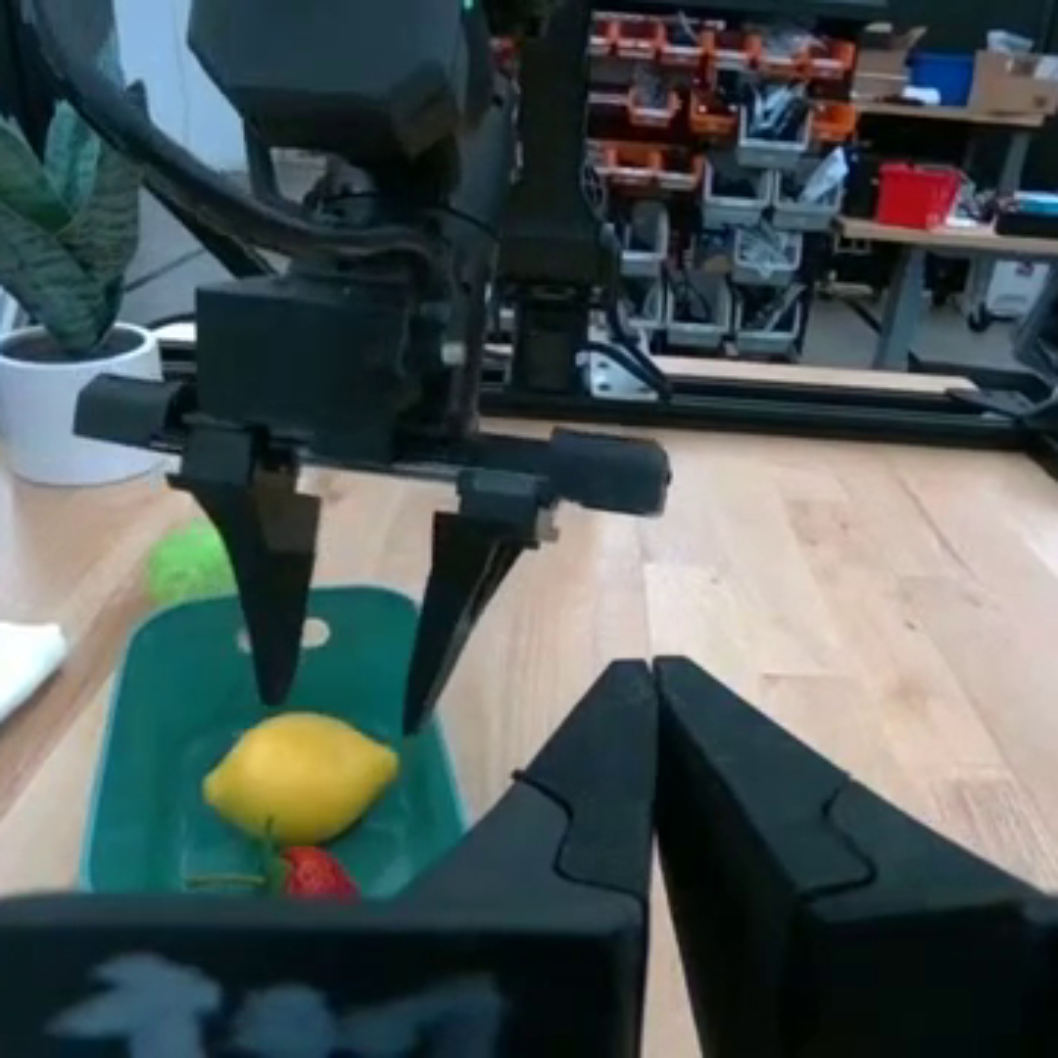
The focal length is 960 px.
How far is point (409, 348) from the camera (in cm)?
23.7
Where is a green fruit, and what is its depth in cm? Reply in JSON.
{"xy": [186, 568], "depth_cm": 43.3}
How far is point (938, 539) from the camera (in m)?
0.58
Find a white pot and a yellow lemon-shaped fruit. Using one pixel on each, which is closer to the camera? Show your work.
White pot: at (36, 383), depth: about 54.1 cm
Yellow lemon-shaped fruit: at (298, 780), depth: about 30.6 cm
Depths: 30.6 < 54.1
Closer to the camera: yellow lemon-shaped fruit
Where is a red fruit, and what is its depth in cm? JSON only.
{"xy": [324, 868], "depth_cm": 29.2}
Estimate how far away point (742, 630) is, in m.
0.47
